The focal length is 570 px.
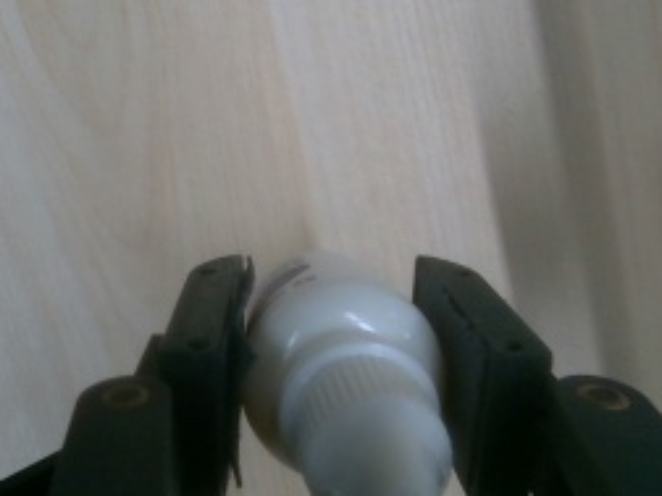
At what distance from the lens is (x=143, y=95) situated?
141 millimetres

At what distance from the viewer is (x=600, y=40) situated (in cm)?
16.0

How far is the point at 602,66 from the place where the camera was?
6.35 inches

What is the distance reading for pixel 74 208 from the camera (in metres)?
0.14

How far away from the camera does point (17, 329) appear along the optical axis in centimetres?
14.2

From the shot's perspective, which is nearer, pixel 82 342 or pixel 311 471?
pixel 311 471

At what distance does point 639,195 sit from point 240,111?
0.369ft

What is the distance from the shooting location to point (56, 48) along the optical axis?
0.14 meters

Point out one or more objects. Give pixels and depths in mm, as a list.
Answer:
- small white plastic bottle [345, 352]: 77 mm
- wooden table [48, 145]: 138 mm

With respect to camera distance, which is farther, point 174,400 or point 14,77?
point 14,77

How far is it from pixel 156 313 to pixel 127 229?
0.02 meters

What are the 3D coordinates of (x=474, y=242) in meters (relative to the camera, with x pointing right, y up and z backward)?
(0.038, 0.001, -0.161)

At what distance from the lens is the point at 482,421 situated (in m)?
0.08

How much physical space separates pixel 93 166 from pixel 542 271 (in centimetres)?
12.4

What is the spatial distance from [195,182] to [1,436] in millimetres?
87

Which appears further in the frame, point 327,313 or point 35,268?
point 35,268

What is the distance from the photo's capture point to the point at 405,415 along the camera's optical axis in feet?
0.22

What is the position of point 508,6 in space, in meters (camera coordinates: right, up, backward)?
(0.045, 0.063, -0.155)
